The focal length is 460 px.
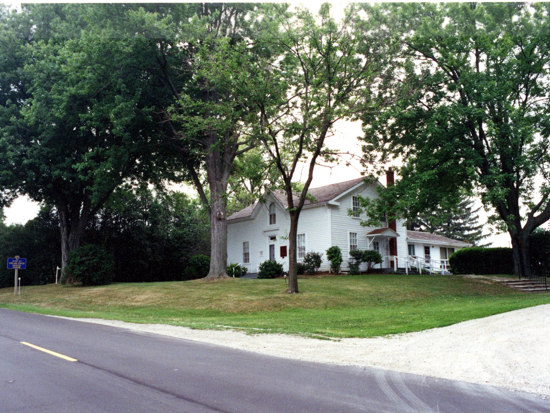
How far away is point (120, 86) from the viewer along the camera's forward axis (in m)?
23.9

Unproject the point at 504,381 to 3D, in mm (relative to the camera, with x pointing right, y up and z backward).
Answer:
(3113, -2362, -6261)

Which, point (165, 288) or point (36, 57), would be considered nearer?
point (165, 288)

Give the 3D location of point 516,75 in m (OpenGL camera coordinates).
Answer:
(12.26, 6.67, -23.46)

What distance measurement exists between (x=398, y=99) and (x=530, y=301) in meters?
9.84

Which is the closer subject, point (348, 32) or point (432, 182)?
point (348, 32)

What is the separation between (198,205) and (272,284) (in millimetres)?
28981

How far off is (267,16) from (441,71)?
1026 centimetres

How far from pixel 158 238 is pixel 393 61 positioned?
2508 centimetres

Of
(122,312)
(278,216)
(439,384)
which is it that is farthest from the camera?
(278,216)

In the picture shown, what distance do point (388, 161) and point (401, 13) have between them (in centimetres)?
752

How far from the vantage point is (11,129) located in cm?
2661

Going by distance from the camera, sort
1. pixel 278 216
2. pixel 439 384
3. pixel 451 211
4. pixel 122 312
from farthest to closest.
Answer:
1. pixel 278 216
2. pixel 451 211
3. pixel 122 312
4. pixel 439 384

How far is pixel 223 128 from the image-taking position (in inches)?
771

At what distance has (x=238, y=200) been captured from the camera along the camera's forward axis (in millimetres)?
34890

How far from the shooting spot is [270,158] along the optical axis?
871 inches

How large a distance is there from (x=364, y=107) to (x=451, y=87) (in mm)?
8436

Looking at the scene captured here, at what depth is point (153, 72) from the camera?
2515cm

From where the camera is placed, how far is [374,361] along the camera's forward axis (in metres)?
7.78

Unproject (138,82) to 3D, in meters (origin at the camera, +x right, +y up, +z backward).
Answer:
(-7.37, 6.68, -24.79)

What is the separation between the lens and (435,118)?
23486 mm

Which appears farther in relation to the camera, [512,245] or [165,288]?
[512,245]

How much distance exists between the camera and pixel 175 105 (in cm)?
2601
